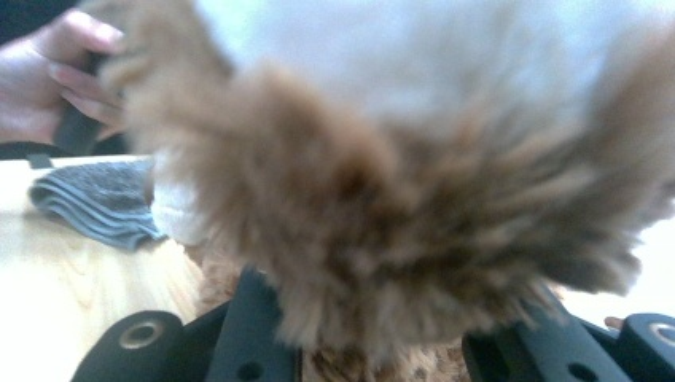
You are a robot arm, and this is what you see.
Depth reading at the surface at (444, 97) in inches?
2.1 inches

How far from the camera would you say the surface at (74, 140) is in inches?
9.5 inches

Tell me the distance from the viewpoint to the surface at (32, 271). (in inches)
10.7 inches

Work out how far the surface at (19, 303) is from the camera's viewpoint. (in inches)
9.6 inches

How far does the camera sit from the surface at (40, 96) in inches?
9.1 inches

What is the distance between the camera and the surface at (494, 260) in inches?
2.2 inches

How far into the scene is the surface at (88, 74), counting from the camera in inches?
8.9 inches

